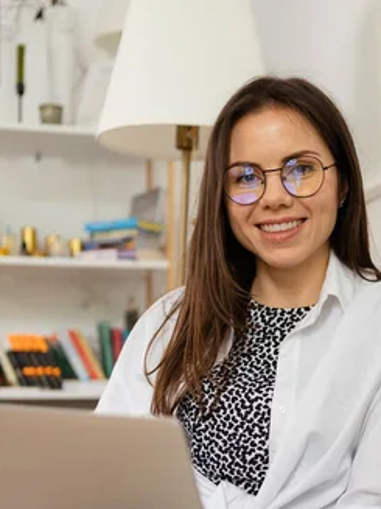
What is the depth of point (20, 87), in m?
3.39
